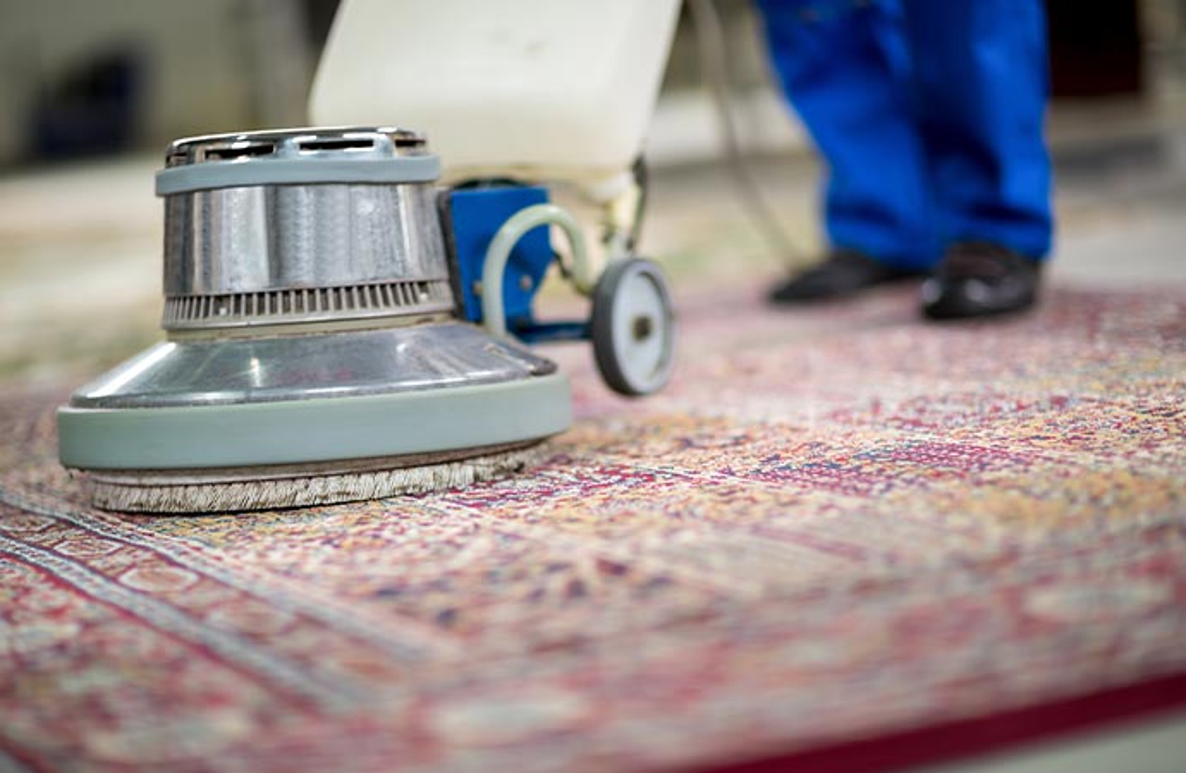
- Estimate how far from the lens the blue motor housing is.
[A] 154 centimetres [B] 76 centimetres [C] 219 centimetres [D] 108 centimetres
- [C]
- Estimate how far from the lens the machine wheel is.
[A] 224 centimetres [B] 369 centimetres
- [A]
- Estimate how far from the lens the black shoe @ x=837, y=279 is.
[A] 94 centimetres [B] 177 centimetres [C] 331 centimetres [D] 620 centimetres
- [C]
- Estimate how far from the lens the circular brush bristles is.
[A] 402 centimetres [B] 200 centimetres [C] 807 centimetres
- [B]
